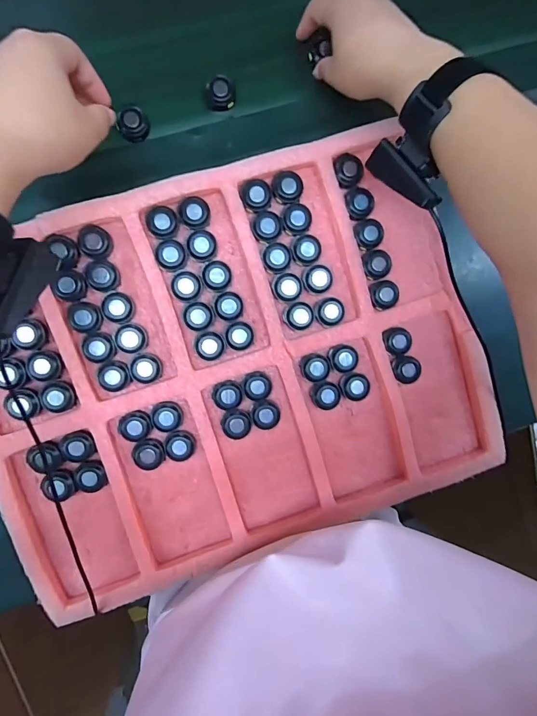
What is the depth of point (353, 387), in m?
0.37
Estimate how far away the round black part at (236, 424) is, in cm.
36.5
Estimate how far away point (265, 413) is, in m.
0.36
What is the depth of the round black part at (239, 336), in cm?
35.8
